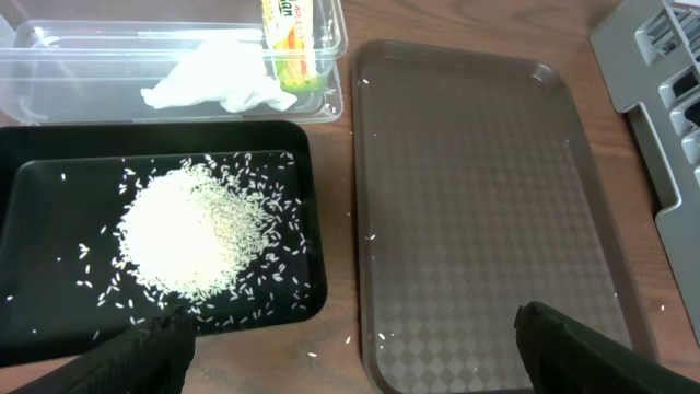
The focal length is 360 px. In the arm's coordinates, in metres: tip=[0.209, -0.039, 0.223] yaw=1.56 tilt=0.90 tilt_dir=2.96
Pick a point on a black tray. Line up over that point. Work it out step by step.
Black tray: pixel (57, 212)
Where the gripper would land: (294, 347)
Error right in the image ≈ -0.213 m
Error up in the image ≈ 0.105 m
Image right, in the arm's axes = (cos(yaw), sin(yaw)) = (cos(1.56), sin(1.56)) = (0.011, 1.000)
Image up, in the arm's axes = (-sin(yaw), cos(yaw)) = (-1.000, 0.011)
Move = error right × image right + error up × image up = -0.213 × (0.011, 1.000) + 0.105 × (-1.000, 0.011) = (-0.107, -0.212) m
Target = tip + move = (0.209, -0.039) + (-0.107, -0.212) = (0.102, -0.251) m
Length of the move = √((-0.107)² + (-0.212)²) = 0.237 m
Lined up to begin with (within 0.02 m)? 0.237 ≥ 0.02, so no
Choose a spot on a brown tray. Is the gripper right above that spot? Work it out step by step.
Brown tray: pixel (487, 233)
Where the gripper would land: (294, 347)
Error right in the image ≈ 0.195 m
Error up in the image ≈ 0.114 m
Image right, in the arm's axes = (cos(yaw), sin(yaw)) = (cos(1.56), sin(1.56)) = (0.011, 1.000)
Image up, in the arm's axes = (-sin(yaw), cos(yaw)) = (-1.000, 0.011)
Move = error right × image right + error up × image up = 0.195 × (0.011, 1.000) + 0.114 × (-1.000, 0.011) = (-0.112, 0.196) m
Target = tip + move = (0.209, -0.039) + (-0.112, 0.196) = (0.097, 0.157) m
Length of the move = √((-0.112)² + 0.196²) = 0.226 m
Lined up (within 0.02 m)? 0.226 ≥ 0.02, so no
